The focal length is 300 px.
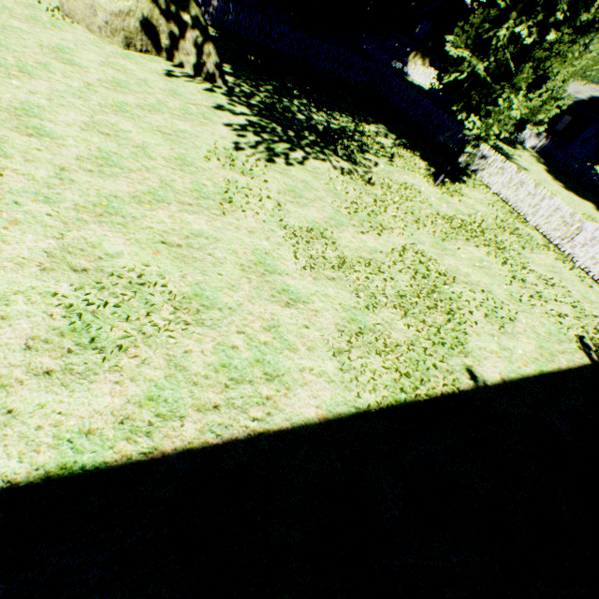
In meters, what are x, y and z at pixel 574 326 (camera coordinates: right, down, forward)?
(7.47, 0.73, 8.15)

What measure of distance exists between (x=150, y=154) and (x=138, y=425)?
5701mm

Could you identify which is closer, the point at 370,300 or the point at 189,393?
the point at 189,393

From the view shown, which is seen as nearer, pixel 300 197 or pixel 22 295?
pixel 22 295

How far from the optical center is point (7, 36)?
7605 millimetres

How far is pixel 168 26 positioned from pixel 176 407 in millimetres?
12399

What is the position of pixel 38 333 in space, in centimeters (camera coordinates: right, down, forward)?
(-293, 38, 337)

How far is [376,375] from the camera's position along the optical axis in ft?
15.3

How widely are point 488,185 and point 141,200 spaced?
15.4 meters

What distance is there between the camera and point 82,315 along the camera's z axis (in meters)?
3.67

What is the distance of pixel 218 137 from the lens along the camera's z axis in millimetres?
8109

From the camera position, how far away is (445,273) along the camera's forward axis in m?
7.57

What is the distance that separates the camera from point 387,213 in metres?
8.58

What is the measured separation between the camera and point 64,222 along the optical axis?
448cm

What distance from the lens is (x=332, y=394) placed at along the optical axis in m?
4.18

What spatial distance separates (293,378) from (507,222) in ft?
40.5

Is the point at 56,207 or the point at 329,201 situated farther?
the point at 329,201

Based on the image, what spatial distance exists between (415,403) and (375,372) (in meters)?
0.76

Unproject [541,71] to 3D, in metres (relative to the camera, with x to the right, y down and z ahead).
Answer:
(7.16, -6.75, 8.87)

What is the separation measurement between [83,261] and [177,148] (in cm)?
410

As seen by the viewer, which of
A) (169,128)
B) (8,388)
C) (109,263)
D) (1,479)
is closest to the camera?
(1,479)

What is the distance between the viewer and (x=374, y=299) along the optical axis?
588cm

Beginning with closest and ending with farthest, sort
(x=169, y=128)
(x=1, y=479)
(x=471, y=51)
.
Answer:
1. (x=1, y=479)
2. (x=169, y=128)
3. (x=471, y=51)
